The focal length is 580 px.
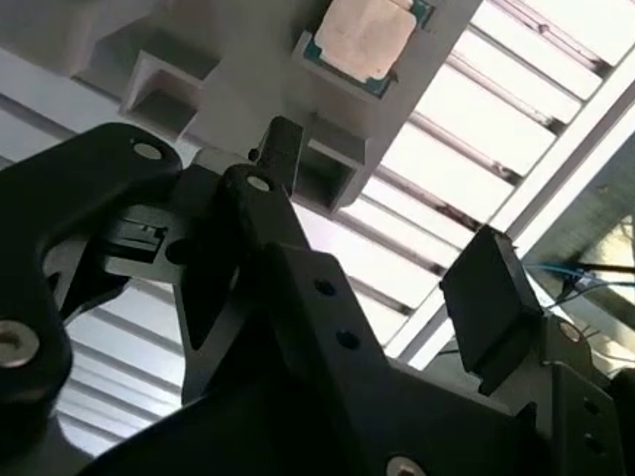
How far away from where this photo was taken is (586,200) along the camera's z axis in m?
1.237

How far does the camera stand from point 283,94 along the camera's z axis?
326 mm

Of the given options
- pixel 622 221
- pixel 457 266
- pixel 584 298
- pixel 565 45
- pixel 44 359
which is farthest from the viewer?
pixel 584 298

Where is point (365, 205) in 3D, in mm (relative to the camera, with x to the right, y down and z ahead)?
(31, -21, 366)

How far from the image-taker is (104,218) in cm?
9.2

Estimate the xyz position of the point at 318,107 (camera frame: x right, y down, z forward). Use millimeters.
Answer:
(1, -74, 328)

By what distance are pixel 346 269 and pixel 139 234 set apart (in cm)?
29.3

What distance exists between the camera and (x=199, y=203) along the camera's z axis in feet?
0.354

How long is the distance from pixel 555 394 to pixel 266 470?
0.157 ft

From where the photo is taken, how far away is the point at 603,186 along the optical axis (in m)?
1.219

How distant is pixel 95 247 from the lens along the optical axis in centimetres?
10.0

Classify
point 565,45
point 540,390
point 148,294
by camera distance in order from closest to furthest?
point 540,390 → point 565,45 → point 148,294

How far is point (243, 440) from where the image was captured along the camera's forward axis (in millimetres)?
69

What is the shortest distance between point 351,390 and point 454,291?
8.0cm

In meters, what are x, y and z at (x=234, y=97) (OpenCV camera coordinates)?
(-0.047, -0.080, 0.329)

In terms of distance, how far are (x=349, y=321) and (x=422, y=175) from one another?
0.926 feet

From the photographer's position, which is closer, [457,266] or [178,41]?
[457,266]

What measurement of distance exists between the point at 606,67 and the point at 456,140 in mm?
92

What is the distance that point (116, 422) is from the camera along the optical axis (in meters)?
0.479

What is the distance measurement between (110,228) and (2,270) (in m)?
0.030

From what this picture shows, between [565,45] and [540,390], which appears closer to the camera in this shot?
[540,390]

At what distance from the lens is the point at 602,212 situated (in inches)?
49.14

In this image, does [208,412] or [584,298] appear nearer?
[208,412]
